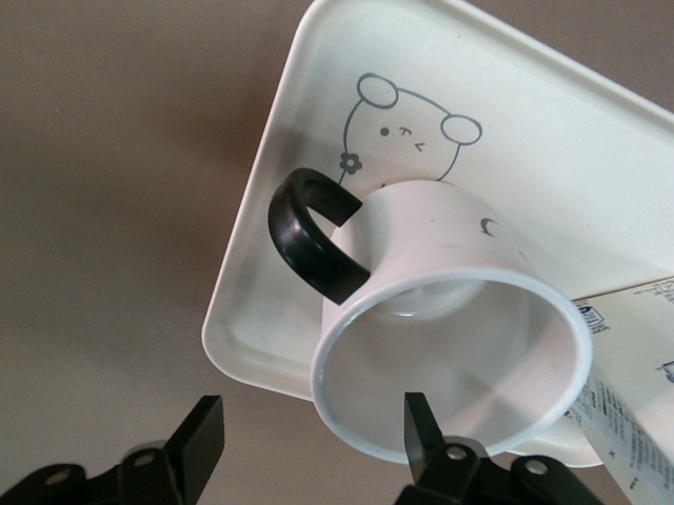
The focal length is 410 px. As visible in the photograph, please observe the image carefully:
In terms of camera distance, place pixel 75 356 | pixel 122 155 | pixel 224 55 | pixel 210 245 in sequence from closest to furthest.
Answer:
pixel 224 55 < pixel 122 155 < pixel 210 245 < pixel 75 356

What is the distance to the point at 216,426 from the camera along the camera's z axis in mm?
150

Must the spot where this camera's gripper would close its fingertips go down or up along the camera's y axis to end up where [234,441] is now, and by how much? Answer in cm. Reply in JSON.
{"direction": "down", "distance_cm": 7.0}

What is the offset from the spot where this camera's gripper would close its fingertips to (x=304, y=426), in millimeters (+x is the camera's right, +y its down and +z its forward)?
(-14, 56, 119)

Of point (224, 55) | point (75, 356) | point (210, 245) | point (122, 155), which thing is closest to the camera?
point (224, 55)

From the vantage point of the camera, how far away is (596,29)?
6.36 inches

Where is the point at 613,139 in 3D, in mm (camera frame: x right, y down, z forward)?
(123, -53, 182)

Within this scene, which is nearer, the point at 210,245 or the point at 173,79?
the point at 173,79

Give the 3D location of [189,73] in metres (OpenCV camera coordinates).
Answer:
(-0.062, -0.076, 0.167)

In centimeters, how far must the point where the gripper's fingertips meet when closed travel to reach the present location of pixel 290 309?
7.3

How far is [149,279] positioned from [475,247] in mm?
172

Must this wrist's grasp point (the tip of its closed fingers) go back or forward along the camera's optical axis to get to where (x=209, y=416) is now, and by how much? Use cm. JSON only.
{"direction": "back", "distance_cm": 2.4}

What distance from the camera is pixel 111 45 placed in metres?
0.161

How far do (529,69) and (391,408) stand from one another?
15.3 cm

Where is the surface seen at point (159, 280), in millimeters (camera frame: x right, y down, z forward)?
(-97, 13, 219)

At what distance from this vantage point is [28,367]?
0.821ft

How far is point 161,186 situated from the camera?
0.630 feet

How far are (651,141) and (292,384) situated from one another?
0.227 meters

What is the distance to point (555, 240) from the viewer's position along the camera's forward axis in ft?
0.684

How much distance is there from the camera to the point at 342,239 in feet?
0.561

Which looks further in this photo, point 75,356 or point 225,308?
point 75,356

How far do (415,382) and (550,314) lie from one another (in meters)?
0.072

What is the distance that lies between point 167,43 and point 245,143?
48 mm

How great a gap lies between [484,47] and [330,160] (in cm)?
7.8

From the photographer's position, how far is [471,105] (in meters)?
0.174

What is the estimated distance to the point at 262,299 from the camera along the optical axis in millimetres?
223

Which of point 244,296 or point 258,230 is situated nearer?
point 258,230
